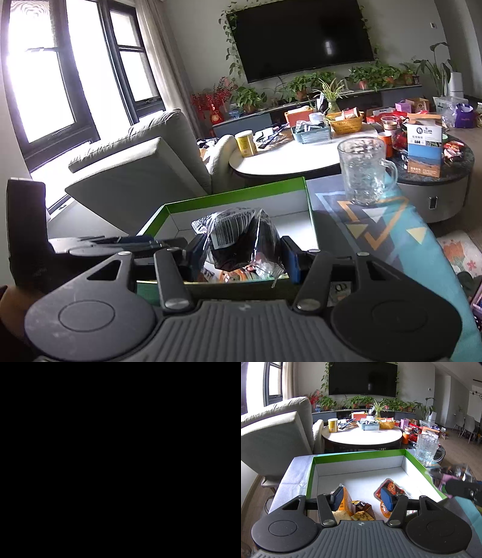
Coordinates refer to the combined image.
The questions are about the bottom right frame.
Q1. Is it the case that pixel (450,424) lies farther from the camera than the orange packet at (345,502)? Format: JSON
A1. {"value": true}

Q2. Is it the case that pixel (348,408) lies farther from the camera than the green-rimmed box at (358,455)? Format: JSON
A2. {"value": true}

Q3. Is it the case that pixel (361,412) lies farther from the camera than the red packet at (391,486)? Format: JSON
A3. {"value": true}

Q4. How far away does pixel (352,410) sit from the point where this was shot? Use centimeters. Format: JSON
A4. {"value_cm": 211.6}

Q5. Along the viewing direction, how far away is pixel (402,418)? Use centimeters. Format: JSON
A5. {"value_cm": 248.0}

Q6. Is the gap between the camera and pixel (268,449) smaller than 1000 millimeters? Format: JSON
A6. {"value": true}

